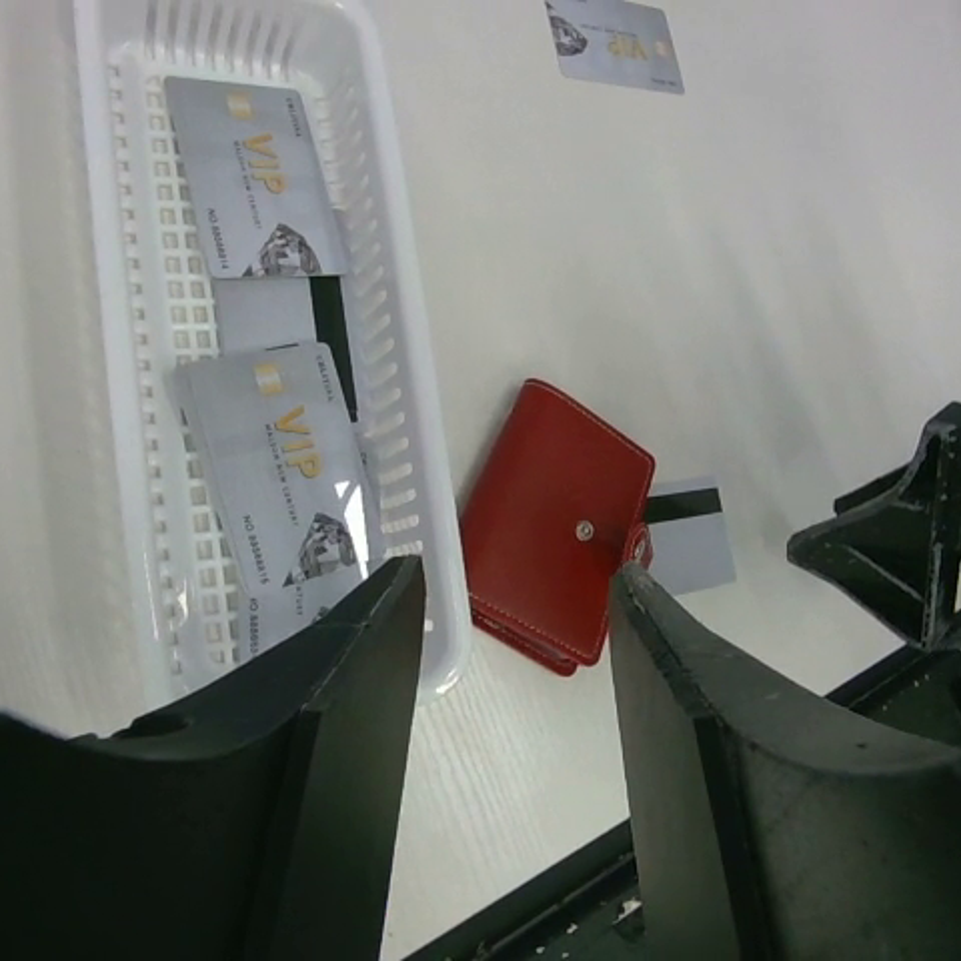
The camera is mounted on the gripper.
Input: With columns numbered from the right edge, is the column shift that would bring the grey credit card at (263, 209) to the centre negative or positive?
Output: negative
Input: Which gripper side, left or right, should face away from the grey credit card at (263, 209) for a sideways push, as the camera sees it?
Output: right
